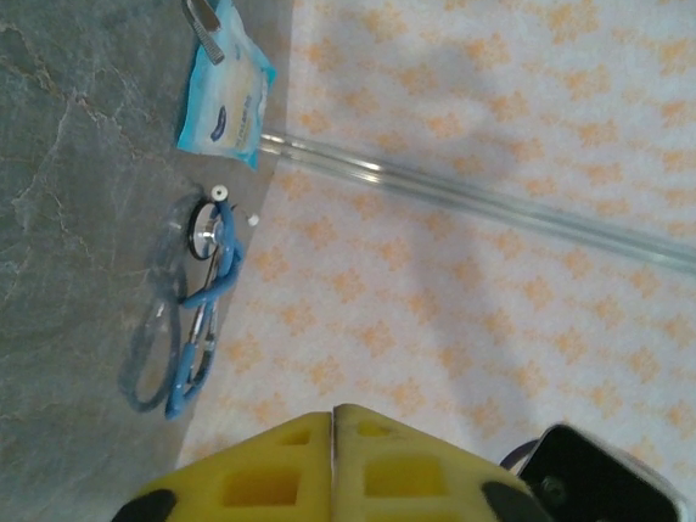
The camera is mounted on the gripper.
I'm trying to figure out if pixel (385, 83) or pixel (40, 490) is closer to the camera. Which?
pixel (40, 490)
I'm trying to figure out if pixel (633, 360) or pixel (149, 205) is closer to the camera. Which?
pixel (149, 205)
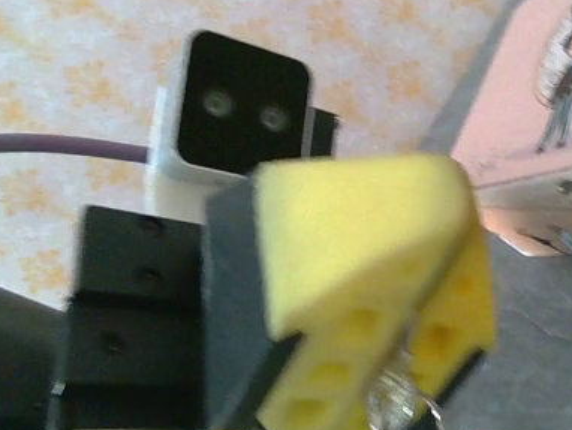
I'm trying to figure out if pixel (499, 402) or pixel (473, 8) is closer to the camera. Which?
pixel (499, 402)
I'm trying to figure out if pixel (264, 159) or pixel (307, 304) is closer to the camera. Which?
pixel (307, 304)
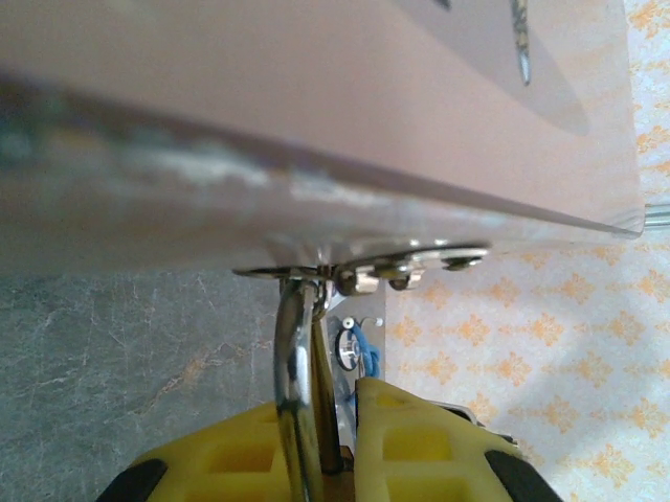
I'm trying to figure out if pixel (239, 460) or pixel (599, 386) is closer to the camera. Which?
pixel (239, 460)
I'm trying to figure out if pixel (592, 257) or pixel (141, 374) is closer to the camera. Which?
pixel (141, 374)
